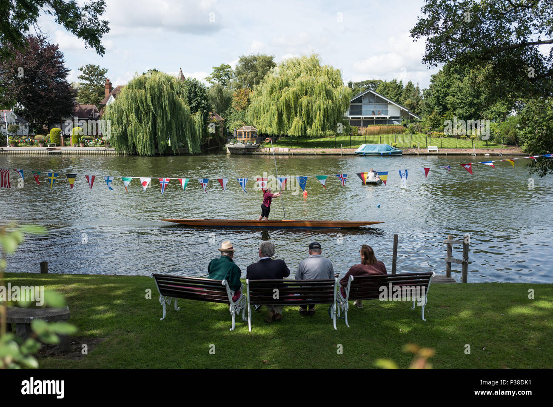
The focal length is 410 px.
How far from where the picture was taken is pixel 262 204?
60.0 feet

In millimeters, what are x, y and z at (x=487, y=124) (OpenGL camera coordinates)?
(31508, 11772, -61719)

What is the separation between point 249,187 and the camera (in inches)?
1228

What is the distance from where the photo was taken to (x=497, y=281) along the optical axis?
11.9 meters

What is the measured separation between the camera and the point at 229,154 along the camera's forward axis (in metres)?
56.3

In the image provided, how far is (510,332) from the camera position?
6.30 metres

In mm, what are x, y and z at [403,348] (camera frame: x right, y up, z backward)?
(1780, -2044, -5820)

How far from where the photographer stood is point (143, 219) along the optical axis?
20.2m

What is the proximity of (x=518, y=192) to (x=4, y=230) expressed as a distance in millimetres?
30325

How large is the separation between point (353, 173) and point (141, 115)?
81.2ft

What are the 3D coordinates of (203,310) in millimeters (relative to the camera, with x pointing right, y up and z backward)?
(-1300, -1903, -7328)

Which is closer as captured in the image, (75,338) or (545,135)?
(75,338)

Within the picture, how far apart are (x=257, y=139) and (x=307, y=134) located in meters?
9.74

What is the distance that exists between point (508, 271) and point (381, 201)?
40.1ft

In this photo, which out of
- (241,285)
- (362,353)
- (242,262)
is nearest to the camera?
(362,353)

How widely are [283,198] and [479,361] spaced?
829 inches

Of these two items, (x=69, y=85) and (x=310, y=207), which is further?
(x=69, y=85)

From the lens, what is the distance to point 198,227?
18469 mm

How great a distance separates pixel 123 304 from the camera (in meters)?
7.65

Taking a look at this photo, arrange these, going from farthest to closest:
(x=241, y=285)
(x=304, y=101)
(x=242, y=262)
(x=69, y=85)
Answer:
(x=69, y=85) > (x=304, y=101) > (x=242, y=262) > (x=241, y=285)

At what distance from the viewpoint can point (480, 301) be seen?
25.8 ft

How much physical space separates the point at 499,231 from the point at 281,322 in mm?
14317

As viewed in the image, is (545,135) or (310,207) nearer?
(545,135)
